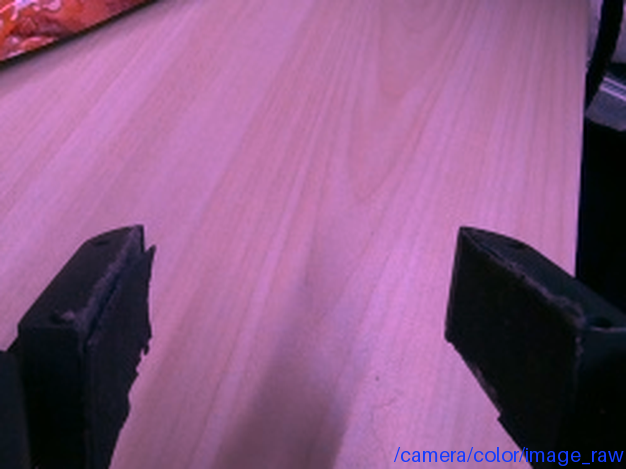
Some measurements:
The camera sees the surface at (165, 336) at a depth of 12.5 centimeters.
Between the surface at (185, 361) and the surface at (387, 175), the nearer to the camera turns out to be the surface at (185, 361).
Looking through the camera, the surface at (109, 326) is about 7.3 centimeters away.
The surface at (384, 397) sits 13.5 centimeters from the camera.
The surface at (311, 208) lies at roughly 15.4 centimeters from the camera.
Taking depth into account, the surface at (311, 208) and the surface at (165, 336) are 5.4 centimeters apart.
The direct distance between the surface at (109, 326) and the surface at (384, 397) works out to 8.1 centimeters.
